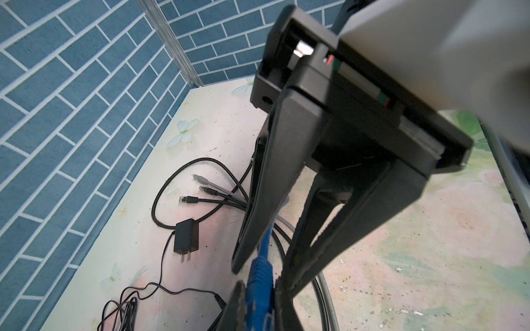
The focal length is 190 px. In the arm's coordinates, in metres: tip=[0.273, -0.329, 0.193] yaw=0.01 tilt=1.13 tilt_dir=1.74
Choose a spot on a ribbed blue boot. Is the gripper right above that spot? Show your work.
Ribbed blue boot: pixel (259, 283)
Where the gripper would land: (303, 312)
Offset right in the picture ≈ 0.005 m, after correcting for the viewing angle (in raw pixels, the point is left of the landing spot)
Offset up in the picture ≈ 0.000 m
Picture right, in the arm's axes = (cos(yaw), sin(yaw)) = (cos(0.01), sin(0.01)) = (1.000, 0.010)
Picture up, in the arm's axes = (-sin(yaw), cos(yaw)) = (-0.010, 1.000)
Move = offset right · picture right + offset up · picture up = 0.005 · (1.000, 0.010) + 0.000 · (-0.010, 1.000) = (0.005, 0.000) m
New position = tip + move = (0.273, -0.329) + (0.005, 0.000) = (0.278, -0.329) m
Distance to move = √(0.005² + 0.000²) = 0.005 m
Lined up (within 0.02 m)? 0.005 < 0.02, so yes
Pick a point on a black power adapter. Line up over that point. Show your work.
Black power adapter: pixel (186, 236)
Where the gripper would land: (303, 312)
Offset right in the picture ≈ -0.181 m
Offset up in the picture ≈ 0.106 m
Picture right, in the arm's axes = (cos(yaw), sin(yaw)) = (cos(0.01), sin(0.01)) = (1.000, 0.010)
Picture up, in the arm's axes = (-sin(yaw), cos(yaw)) = (-0.010, 1.000)
Move = offset right · picture right + offset up · picture up = -0.181 · (1.000, 0.010) + 0.106 · (-0.010, 1.000) = (-0.182, 0.104) m
New position = tip + move = (0.273, -0.329) + (-0.182, 0.104) = (0.091, -0.225) m
Distance to move = √((-0.182)² + 0.104²) = 0.210 m
Lined up already (within 0.02 m)? 0.210 ≥ 0.02, so no
